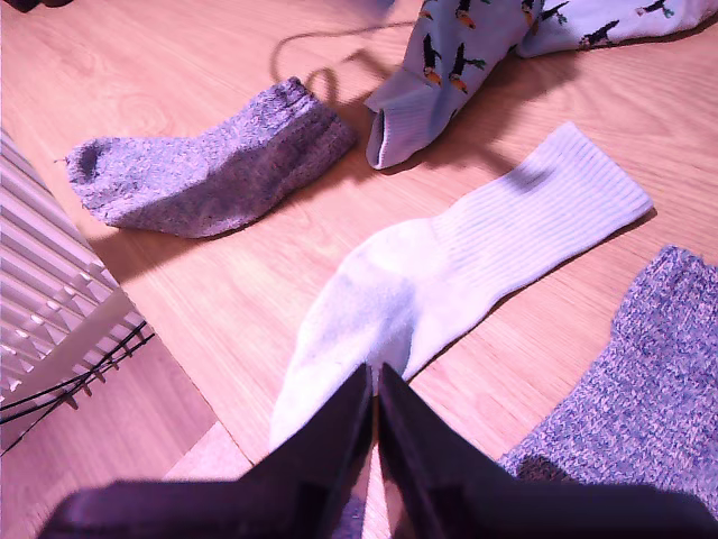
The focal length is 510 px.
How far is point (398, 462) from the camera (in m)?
0.094
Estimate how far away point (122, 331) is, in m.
1.335
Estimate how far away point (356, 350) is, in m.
0.240
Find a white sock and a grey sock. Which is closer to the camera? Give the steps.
White sock: pixel (420, 283), depth ≈ 27.2 cm
Grey sock: pixel (200, 185), depth ≈ 36.5 cm
Depths: 27.2 < 36.5
Closer: white sock
